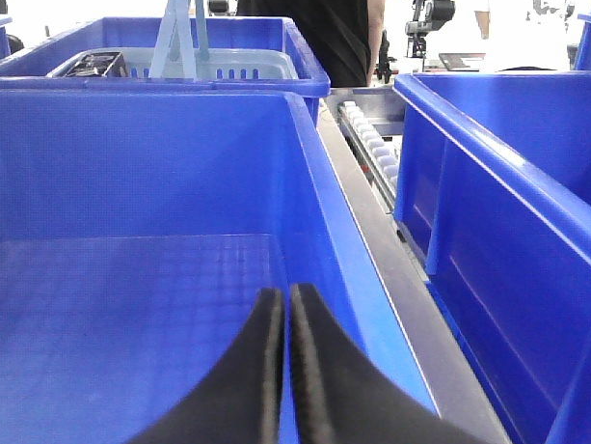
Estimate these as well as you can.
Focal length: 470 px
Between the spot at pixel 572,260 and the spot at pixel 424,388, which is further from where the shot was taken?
the spot at pixel 572,260

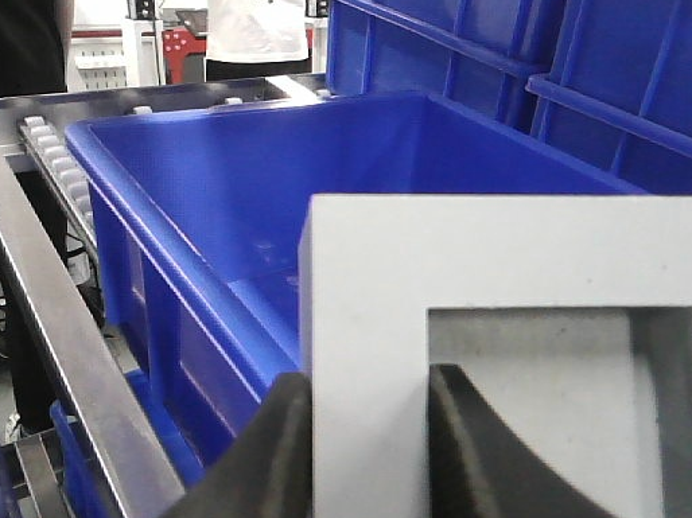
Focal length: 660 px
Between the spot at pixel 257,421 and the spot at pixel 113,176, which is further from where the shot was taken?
the spot at pixel 113,176

